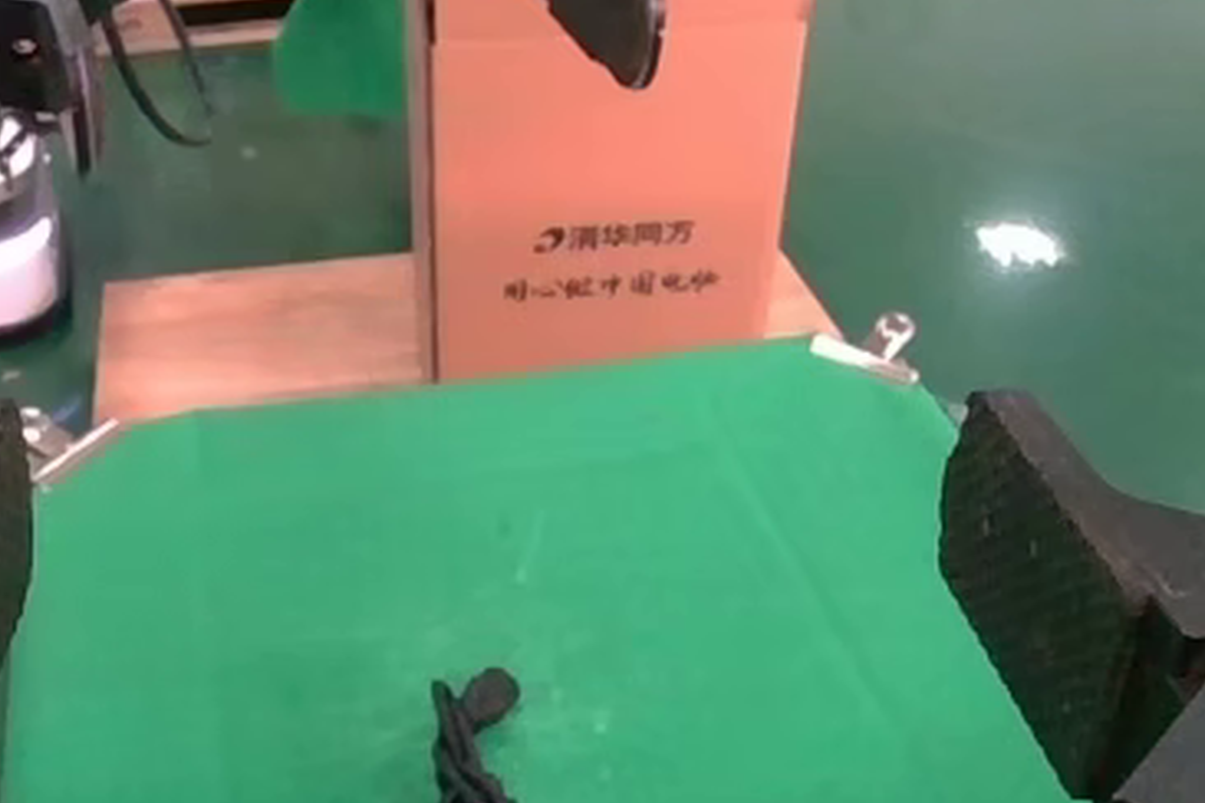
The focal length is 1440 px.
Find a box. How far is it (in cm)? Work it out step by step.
Location: (594, 185)
Opposite edges: (416, 98), (798, 98)
Size in pixels = 798 - 416 = 382 px
Physical size ≈ 42.1 cm
Distance from the camera = focal length × physical size / size in pixels = 1440 × 42.1 / 382 = 158.7 cm
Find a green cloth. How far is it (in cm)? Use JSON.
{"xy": [643, 531], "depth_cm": 85.3}
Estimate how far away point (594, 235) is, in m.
1.665
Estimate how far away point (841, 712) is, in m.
0.725
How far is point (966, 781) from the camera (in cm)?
68.3
